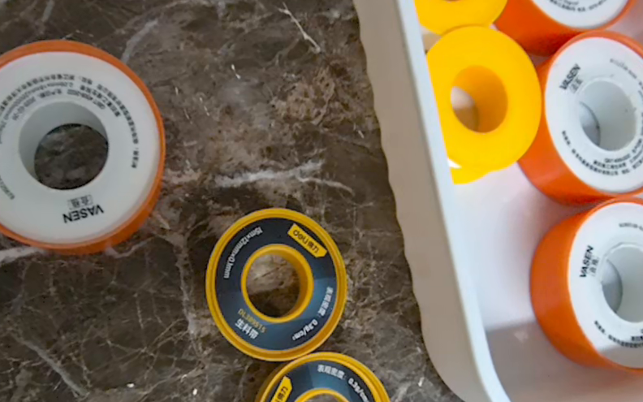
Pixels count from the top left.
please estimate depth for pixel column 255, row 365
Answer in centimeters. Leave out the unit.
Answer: 22.0
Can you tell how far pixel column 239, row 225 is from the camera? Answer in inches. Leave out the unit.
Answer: 8.4
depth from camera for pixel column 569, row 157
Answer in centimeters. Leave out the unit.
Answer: 24.6
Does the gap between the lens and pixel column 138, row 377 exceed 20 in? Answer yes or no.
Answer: no
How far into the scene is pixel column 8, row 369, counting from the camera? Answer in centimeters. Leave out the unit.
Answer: 19.6
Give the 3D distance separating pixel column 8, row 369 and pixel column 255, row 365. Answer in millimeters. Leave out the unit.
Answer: 94
